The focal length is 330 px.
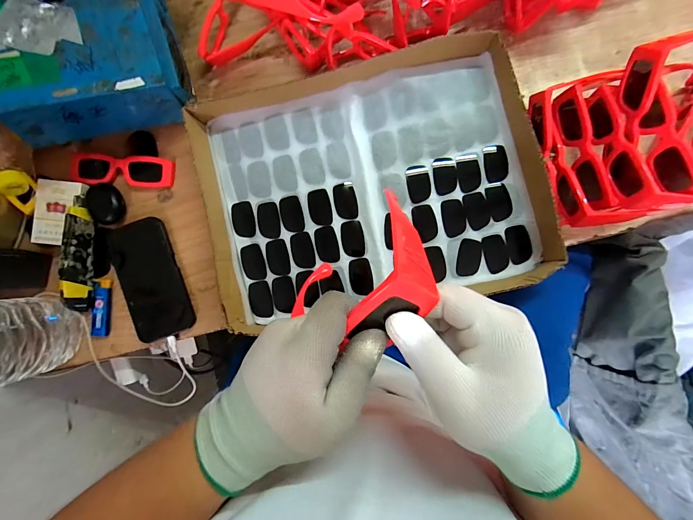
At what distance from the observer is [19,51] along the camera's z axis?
35.9cm

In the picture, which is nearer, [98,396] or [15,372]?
[15,372]

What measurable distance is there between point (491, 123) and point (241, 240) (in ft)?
1.216

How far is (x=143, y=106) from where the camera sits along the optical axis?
408 mm

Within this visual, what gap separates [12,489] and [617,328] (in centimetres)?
89.2

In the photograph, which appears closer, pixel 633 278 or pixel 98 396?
pixel 633 278

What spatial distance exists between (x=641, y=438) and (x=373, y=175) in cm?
53.0

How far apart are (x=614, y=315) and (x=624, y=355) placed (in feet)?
0.249

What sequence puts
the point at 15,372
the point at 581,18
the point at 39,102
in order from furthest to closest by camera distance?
1. the point at 581,18
2. the point at 15,372
3. the point at 39,102

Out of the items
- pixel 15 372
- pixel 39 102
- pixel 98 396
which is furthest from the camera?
pixel 98 396

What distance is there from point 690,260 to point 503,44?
574 millimetres

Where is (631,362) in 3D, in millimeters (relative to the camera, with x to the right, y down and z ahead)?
(416, 150, 482)

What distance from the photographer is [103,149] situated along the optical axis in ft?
1.584

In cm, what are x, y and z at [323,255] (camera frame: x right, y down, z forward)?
(-3.1, -0.6, 44.5)

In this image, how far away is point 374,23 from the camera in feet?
1.530

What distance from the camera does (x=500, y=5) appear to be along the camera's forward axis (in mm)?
455

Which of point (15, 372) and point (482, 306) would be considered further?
point (15, 372)

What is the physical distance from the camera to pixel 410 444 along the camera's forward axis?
0.852ft

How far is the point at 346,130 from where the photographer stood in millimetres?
452

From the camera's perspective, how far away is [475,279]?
43.2 cm

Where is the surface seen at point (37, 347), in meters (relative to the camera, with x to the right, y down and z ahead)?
(-0.391, 0.111, 0.419)

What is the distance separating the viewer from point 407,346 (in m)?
0.197

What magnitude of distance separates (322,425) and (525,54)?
531mm
